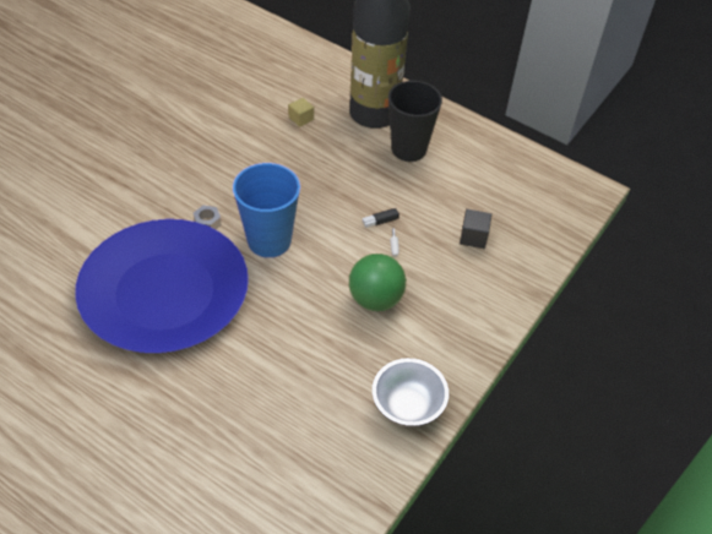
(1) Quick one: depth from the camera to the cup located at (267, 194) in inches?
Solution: 44.9 inches.
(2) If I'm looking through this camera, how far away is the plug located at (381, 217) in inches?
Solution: 46.6 inches.
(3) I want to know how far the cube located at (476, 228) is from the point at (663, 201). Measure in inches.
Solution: 59.1 inches.
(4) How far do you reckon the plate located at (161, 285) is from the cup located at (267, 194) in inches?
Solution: 7.0 inches.
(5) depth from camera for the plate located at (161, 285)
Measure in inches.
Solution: 43.6 inches.
